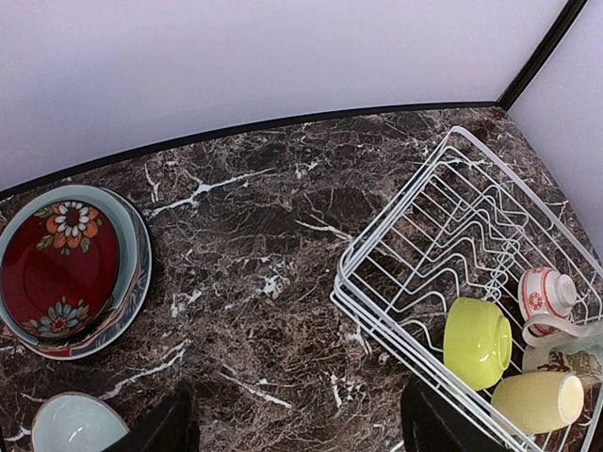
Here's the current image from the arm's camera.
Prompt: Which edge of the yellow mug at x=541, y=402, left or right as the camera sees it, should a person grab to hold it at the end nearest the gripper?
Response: left

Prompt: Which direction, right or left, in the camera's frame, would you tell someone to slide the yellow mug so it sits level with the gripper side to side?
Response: left

